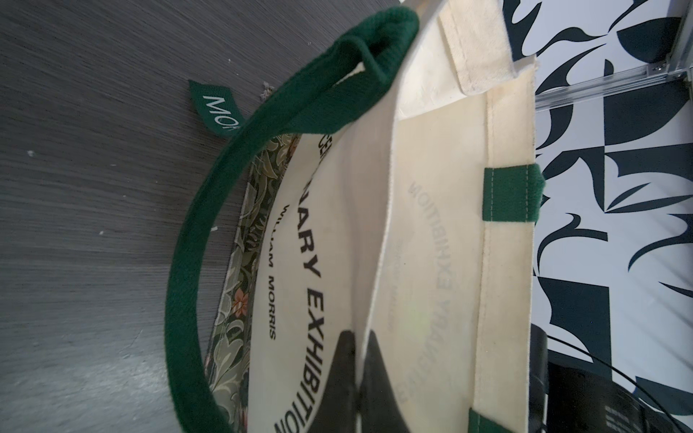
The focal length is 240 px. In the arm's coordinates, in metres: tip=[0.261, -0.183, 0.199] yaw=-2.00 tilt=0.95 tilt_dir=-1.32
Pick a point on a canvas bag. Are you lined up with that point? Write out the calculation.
Canvas bag: at (354, 305)
Where the gripper would land if lowered vertically: (263, 310)
Offset right in the image ≈ -0.007 m (measured parallel to the ground, though from here the point appears right of the landing spot)
Offset up in the image ≈ 0.018 m
Image right, in the arm's axes = (cos(yaw), sin(yaw)) = (cos(-2.00), sin(-2.00)) = (-0.416, -0.909)
Image up, in the arm's axes = (-sin(yaw), cos(yaw)) = (0.909, -0.416)
Move = offset right * image right + offset up * image up = -0.007 * (-0.416, -0.909) + 0.018 * (0.909, -0.416) = (0.019, -0.001) m
Goal = tip + move = (0.261, -0.183) + (0.019, -0.001) = (0.280, -0.184) m
Length of the move = sqrt(0.019^2 + (-0.001)^2) = 0.019 m
Lined up (within 0.02 m)? 0.019 < 0.02, so yes
